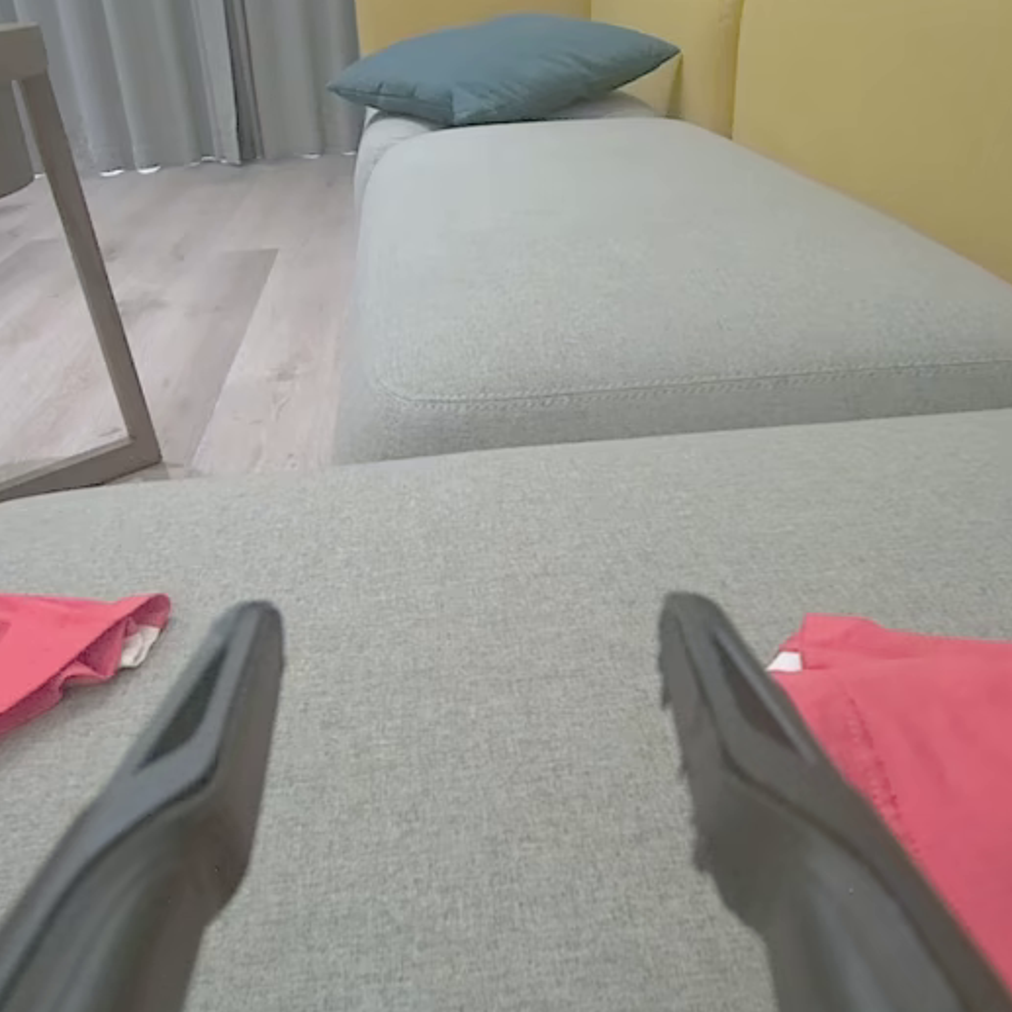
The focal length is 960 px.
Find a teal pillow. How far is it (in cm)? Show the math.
Pixel: (506, 69)
Edges: (350, 101), (661, 39)
Apparent size = sqrt((661 - 350)**2 + (101 - 39)**2) = 317 px
Real size ~ 58.6 cm
Distance from the camera = focal length * real size / apparent size = 960 * 58.6 / 317 = 177.5 cm
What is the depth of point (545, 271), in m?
0.797
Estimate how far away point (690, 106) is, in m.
1.758
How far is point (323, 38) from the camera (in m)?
3.491
